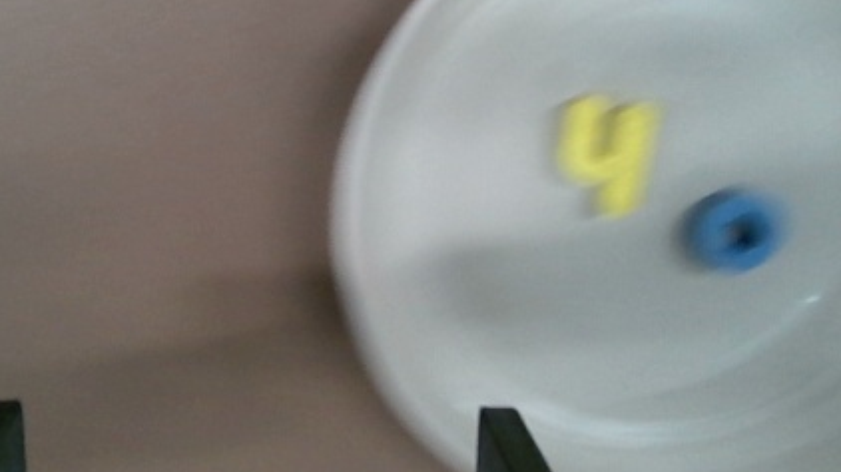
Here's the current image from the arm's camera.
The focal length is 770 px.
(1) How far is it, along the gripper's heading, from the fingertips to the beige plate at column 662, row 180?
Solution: 2.9 inches
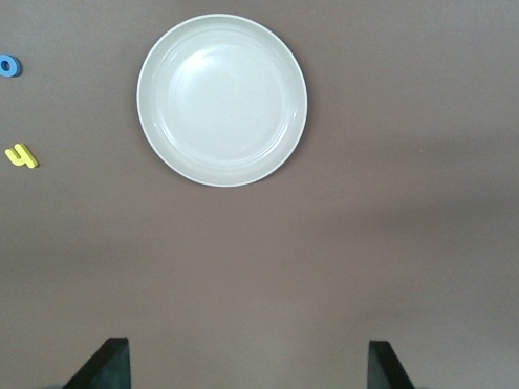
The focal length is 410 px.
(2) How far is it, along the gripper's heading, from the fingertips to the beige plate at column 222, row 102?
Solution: 13.7 inches
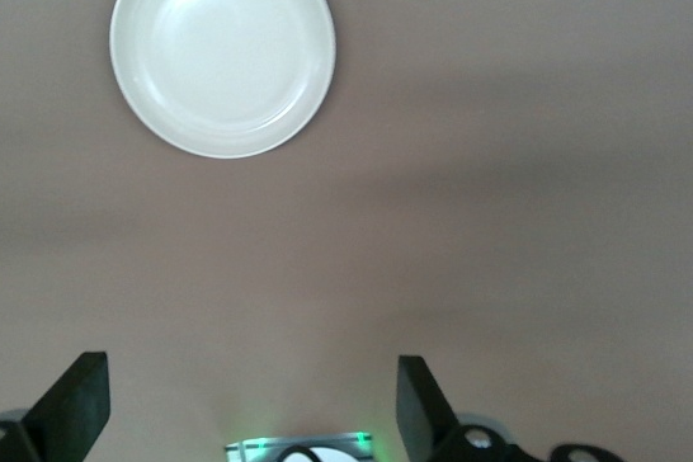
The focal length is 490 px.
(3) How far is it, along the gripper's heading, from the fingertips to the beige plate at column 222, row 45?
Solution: 12.3 inches
